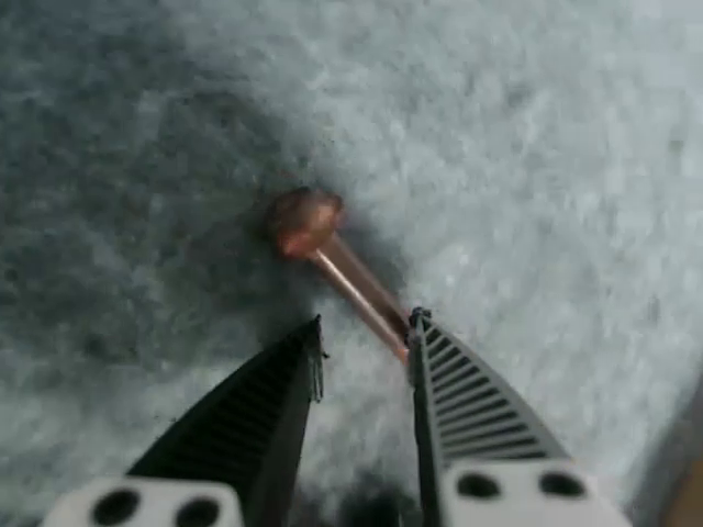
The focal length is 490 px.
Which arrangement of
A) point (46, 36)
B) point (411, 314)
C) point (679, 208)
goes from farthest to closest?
point (679, 208)
point (411, 314)
point (46, 36)

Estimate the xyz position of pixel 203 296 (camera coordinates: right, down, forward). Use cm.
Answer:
(-3.4, 0.8, 11.3)

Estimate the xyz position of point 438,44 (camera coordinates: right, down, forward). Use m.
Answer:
(0.023, -0.059, 0.134)

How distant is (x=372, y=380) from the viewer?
0.437 ft

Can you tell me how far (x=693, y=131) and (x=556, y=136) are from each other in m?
0.070

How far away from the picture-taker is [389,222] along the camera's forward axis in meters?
0.132

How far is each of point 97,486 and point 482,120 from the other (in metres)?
0.126

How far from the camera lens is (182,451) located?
0.281 feet

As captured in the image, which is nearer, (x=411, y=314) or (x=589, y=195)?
(x=411, y=314)

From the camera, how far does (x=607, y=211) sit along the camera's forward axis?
0.166m

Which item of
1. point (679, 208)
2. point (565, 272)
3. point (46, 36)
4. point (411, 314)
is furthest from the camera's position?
point (679, 208)

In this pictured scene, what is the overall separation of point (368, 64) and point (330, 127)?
0.020 meters

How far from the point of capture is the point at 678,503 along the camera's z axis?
0.195 metres

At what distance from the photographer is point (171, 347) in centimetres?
11.1

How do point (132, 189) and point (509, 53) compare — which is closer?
point (132, 189)

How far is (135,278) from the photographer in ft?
0.349

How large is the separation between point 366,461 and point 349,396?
0.064 ft

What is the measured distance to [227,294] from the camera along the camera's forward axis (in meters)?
0.115

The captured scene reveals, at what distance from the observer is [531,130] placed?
15.0 centimetres

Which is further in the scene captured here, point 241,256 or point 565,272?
point 565,272

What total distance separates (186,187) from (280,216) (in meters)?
0.021

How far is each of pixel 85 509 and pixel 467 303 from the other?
107mm

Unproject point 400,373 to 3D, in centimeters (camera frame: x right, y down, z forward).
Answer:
(1.3, 3.0, 13.7)
